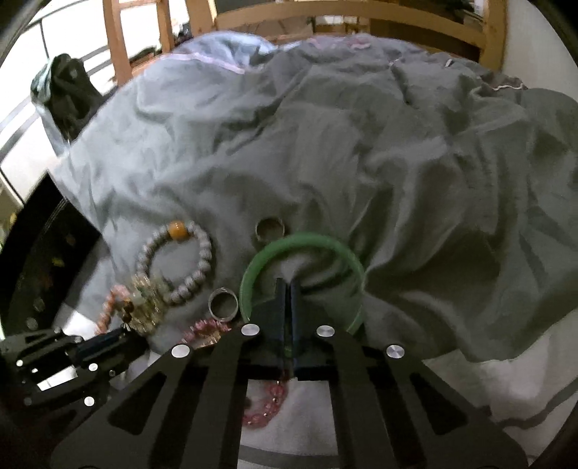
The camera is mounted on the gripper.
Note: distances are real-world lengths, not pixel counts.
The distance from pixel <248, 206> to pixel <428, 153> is 0.129 metres.
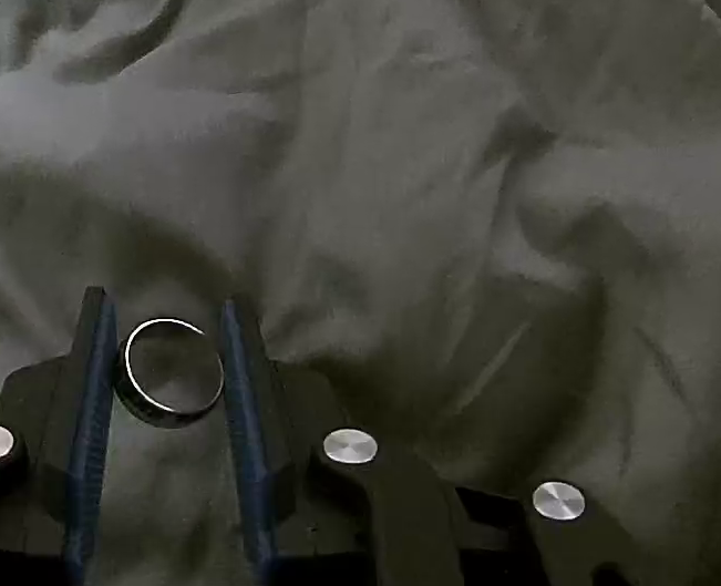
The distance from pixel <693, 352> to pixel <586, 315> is 0.023 metres.
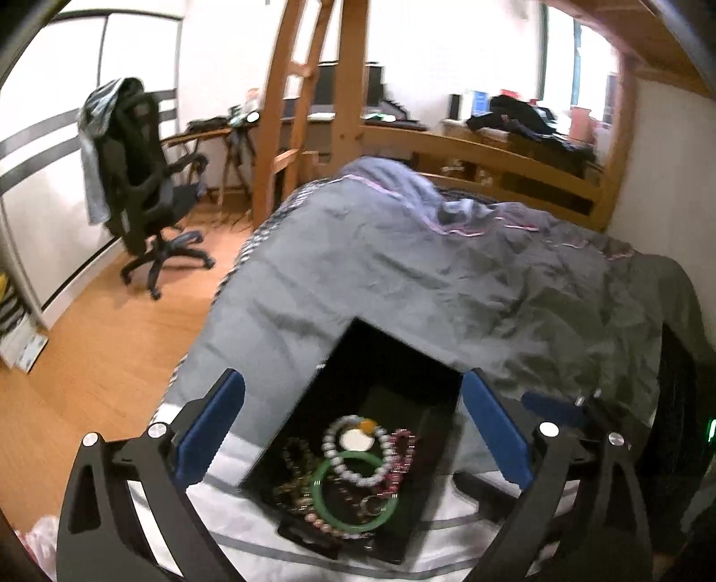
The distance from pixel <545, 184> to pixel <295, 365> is 1.108 metres.
